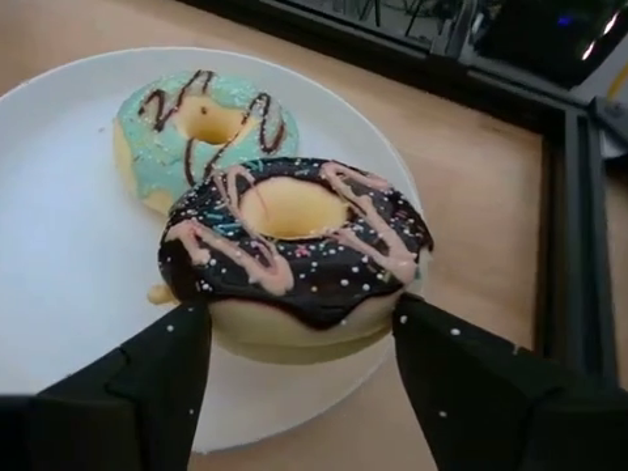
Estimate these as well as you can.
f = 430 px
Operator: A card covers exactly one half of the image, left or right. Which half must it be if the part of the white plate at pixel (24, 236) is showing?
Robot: right
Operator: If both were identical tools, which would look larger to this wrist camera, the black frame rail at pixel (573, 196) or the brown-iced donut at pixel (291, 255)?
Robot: the brown-iced donut
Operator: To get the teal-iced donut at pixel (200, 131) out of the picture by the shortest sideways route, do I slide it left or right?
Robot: left
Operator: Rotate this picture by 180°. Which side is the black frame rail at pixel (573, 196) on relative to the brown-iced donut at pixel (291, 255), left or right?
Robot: left
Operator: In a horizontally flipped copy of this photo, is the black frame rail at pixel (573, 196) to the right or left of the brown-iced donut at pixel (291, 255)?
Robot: left
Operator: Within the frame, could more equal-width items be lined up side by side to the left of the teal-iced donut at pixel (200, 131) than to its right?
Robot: no
